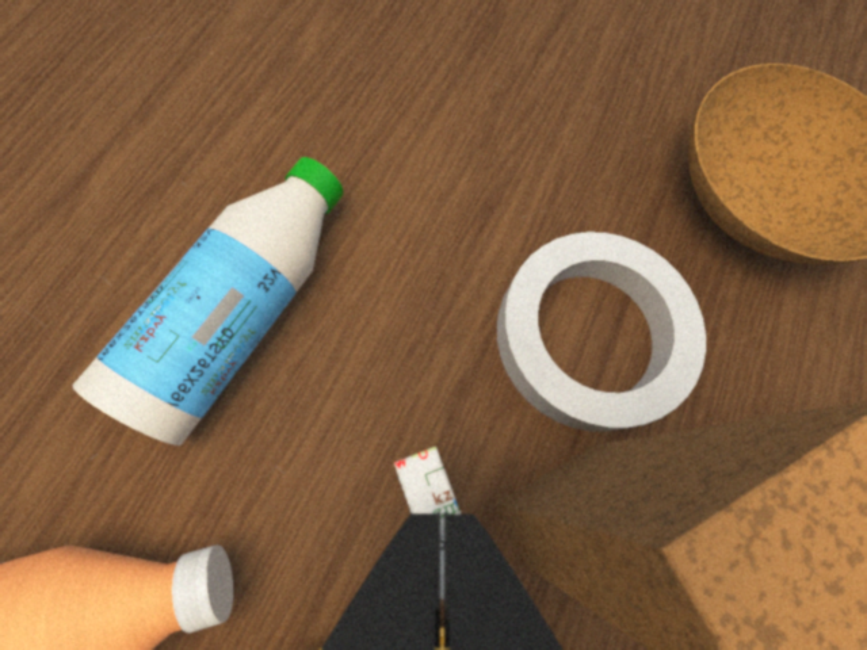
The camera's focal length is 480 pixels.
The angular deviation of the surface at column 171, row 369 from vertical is 60°.
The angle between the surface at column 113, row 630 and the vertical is 63°.
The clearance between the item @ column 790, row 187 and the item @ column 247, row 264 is 19.9 cm.
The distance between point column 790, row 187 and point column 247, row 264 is 34.5 cm.
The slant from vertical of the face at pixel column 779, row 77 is 18°.
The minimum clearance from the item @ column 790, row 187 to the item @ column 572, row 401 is 3.6 cm.
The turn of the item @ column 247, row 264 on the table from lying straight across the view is 59°.
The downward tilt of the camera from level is 72°.
